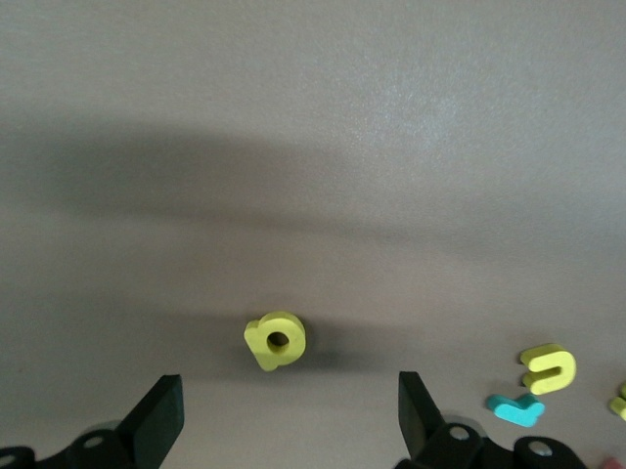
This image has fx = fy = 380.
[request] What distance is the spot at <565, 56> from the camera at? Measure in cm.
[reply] 15.5 cm.
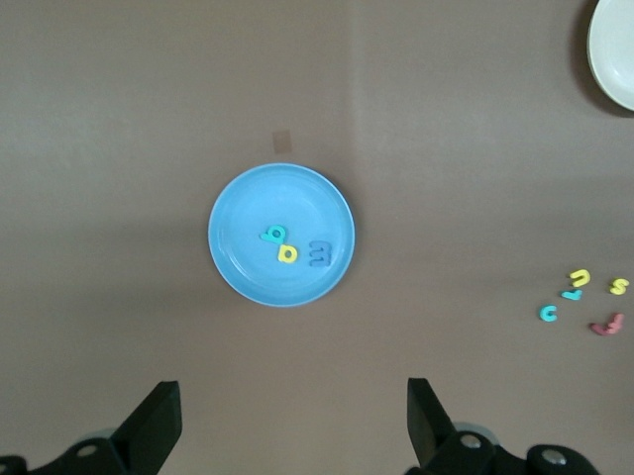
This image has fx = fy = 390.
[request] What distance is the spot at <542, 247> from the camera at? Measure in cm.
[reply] 55.7 cm.
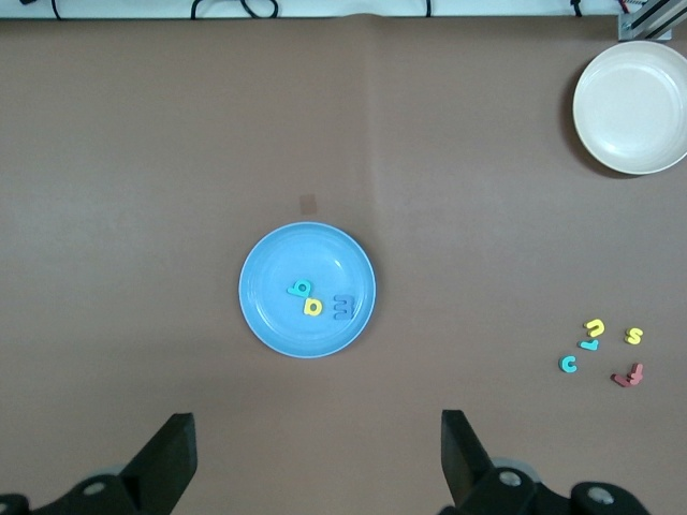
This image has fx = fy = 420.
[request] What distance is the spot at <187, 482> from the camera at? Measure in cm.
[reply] 14.3 cm.
